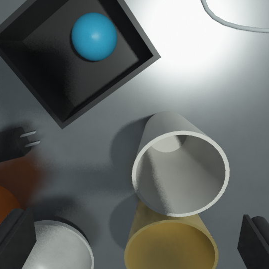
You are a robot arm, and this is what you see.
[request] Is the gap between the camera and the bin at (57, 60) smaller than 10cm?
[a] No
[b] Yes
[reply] a
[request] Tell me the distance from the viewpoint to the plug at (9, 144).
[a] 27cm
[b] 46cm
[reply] a
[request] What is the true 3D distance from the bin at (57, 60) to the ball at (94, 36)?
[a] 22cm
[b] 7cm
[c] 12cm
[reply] b
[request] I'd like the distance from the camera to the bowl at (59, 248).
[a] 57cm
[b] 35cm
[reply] b
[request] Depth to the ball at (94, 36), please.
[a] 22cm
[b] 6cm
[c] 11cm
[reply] a
